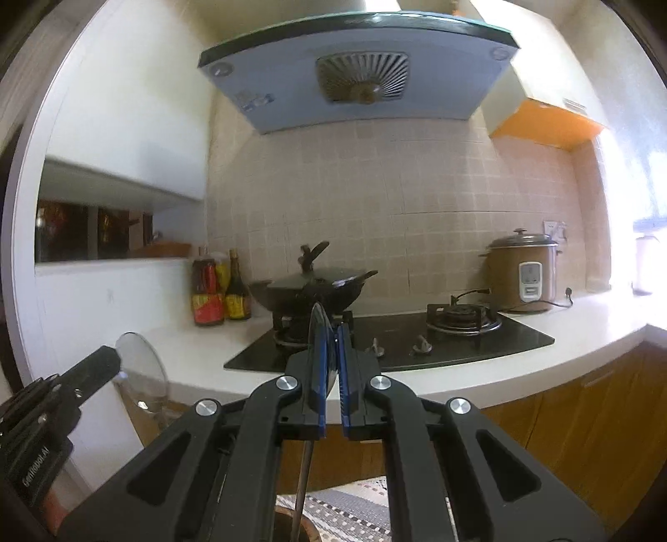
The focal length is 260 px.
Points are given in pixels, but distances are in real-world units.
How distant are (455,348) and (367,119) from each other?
0.891 metres

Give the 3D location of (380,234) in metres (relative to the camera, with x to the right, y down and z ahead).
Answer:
(0.179, -0.134, 0.929)

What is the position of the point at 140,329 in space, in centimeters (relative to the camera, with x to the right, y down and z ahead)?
(-57.1, 17.5, 59.5)

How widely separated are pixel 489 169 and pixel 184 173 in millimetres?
1229

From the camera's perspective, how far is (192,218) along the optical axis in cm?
98.7

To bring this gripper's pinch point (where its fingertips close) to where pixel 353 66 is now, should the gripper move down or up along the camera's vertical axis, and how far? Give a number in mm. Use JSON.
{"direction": "up", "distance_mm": 667}

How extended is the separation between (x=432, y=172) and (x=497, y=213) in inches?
12.33

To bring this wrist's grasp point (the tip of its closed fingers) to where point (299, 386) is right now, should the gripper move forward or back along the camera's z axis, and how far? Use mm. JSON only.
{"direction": "back", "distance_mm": 50}

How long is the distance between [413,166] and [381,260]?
38.9 centimetres

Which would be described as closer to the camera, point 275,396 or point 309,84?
point 275,396

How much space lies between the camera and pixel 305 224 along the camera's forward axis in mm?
961

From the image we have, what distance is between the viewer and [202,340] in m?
0.679

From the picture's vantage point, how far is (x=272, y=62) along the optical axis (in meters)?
0.532

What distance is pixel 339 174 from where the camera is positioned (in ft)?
3.066

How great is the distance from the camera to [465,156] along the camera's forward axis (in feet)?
2.840

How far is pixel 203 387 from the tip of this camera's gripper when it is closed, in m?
0.400

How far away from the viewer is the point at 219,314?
0.867m

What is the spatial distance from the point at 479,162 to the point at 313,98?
2.299 feet

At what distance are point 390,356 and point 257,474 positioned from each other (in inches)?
19.18

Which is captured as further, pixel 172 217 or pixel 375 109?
pixel 172 217

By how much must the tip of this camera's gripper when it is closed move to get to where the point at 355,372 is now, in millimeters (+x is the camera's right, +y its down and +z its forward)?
(8, 1, -40)

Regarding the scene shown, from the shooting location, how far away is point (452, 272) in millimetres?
901

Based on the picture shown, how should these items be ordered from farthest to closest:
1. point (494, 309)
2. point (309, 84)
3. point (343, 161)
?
1. point (343, 161)
2. point (309, 84)
3. point (494, 309)

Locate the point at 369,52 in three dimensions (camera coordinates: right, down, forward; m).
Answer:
(0.111, -0.639, 0.543)

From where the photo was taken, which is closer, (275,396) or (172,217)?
(275,396)

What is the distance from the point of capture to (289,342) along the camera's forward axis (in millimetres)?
621

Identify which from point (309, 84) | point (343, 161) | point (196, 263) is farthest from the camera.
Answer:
point (343, 161)
